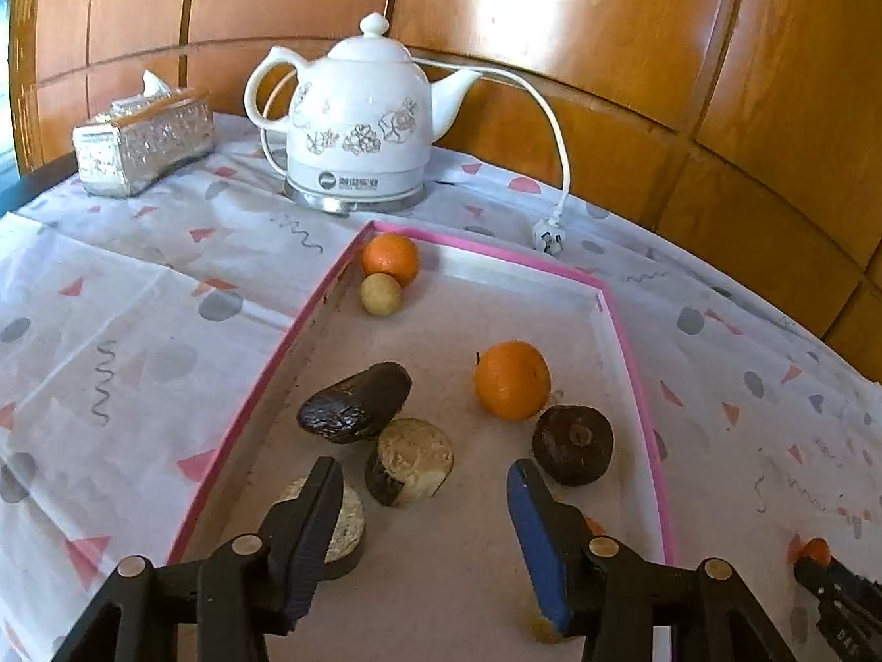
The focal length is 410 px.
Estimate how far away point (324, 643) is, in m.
0.116
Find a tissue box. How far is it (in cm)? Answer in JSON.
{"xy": [144, 145], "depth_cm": 32.8}
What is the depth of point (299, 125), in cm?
31.0
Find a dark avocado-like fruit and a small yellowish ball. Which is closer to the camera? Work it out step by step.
Dark avocado-like fruit: pixel (355, 403), depth: about 15.4 cm
Small yellowish ball: pixel (381, 294), depth: about 23.6 cm
Compare the depths: 15.4 < 23.6
Closer: dark avocado-like fruit
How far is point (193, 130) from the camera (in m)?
0.391
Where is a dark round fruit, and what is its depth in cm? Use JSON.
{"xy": [573, 444], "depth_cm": 17.5}
